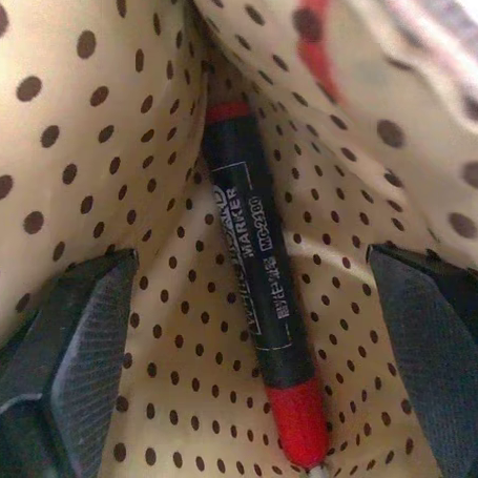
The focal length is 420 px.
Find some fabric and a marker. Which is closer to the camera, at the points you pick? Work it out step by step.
Fabric: pixel (58, 89), depth: about 6.5 cm
Marker: pixel (242, 179), depth: about 13.4 cm
Comparison: 6.5 < 13.4
Closer to the camera: fabric
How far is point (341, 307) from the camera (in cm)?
14.4
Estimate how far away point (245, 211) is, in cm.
13.7
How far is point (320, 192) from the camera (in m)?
0.130
